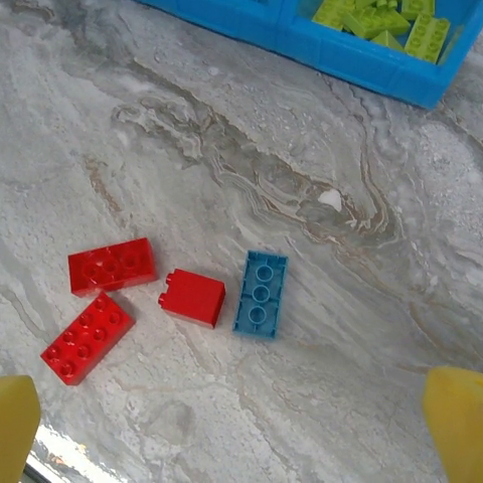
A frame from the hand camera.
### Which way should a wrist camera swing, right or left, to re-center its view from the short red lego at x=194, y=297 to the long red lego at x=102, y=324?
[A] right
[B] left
[B] left

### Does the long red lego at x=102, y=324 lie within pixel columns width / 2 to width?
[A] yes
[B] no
[B] no

